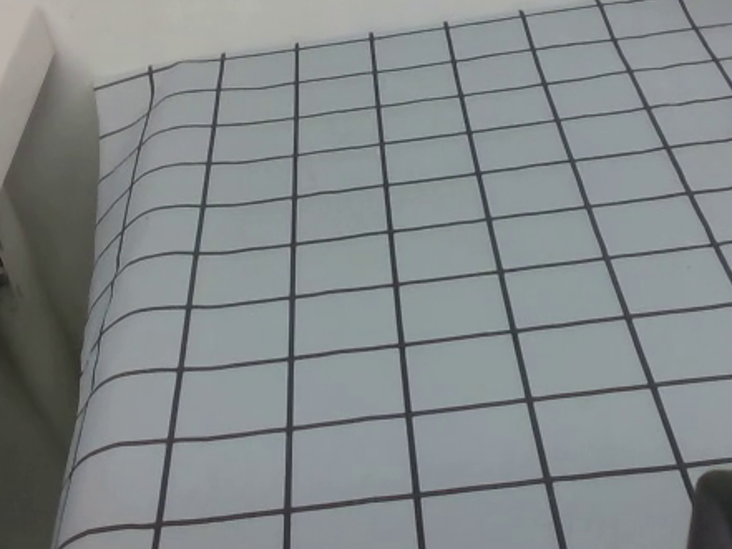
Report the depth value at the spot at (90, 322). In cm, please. 52.8 cm
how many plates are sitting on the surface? none at all
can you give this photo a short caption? white surface with dark grid lines
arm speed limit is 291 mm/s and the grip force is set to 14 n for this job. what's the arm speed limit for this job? the arm speed limit is 291 mm/s.
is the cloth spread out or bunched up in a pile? spread out
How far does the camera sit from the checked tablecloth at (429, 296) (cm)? 48.8 cm
